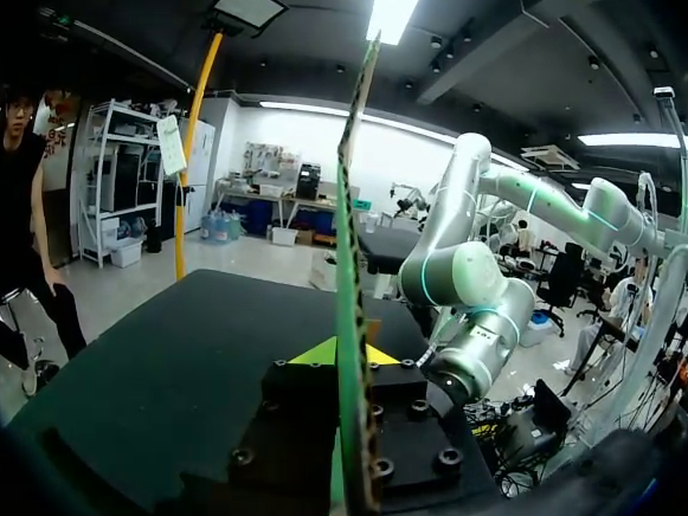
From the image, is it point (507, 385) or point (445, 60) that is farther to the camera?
point (445, 60)

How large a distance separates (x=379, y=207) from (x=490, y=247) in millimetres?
3228

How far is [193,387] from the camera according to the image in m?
0.29

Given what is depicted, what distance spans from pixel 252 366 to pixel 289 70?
5.08 m

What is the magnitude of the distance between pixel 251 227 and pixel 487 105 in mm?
5119

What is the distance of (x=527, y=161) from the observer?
4.22 metres

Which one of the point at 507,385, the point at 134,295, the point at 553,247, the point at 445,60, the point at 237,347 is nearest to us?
the point at 237,347

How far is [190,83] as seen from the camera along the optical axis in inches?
123.20

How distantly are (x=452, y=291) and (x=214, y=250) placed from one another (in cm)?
347.7

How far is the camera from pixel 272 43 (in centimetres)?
279.3

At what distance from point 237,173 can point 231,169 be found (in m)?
0.25

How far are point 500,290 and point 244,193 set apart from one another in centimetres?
451.7

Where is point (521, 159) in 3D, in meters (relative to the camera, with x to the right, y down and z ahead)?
(3.992, -2.175, 4.248)

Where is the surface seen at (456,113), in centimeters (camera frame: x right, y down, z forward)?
(223.5, -285.5, 398.7)

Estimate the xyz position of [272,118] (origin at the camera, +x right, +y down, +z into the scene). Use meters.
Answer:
(-1.468, -2.843, 4.419)

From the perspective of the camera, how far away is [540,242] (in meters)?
4.70

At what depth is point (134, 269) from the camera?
2.04 meters

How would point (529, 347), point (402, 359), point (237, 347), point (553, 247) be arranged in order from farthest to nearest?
point (553, 247) > point (529, 347) > point (402, 359) > point (237, 347)

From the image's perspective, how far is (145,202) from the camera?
8.443 feet

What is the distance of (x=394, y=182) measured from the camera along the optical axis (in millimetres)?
4706

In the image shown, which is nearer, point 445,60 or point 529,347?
point 529,347

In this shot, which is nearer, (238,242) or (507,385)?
(507,385)

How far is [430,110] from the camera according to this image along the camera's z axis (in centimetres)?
399.6
